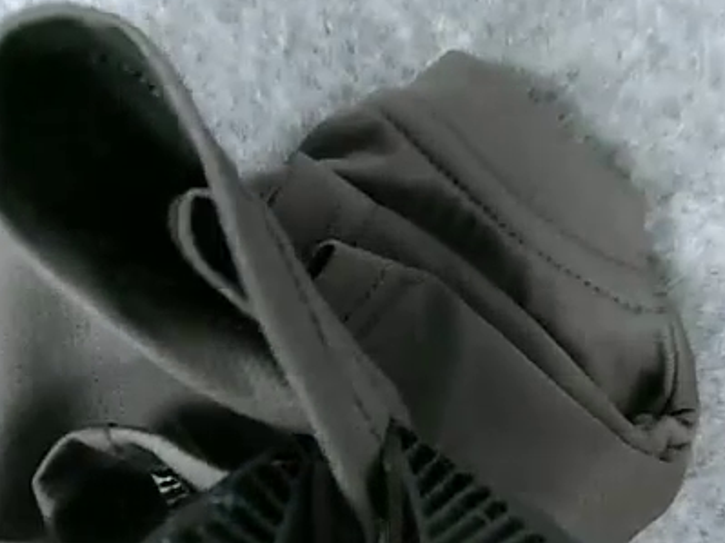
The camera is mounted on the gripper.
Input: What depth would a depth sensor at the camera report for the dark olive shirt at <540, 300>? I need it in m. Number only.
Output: 0.174
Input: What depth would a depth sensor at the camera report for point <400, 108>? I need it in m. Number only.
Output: 0.179
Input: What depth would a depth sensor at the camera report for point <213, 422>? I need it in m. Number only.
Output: 0.181
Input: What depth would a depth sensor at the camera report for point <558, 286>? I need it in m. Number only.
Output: 0.174
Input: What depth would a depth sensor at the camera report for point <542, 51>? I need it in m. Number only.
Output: 0.185
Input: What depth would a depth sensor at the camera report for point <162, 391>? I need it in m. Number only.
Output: 0.183
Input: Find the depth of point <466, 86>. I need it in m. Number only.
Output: 0.183
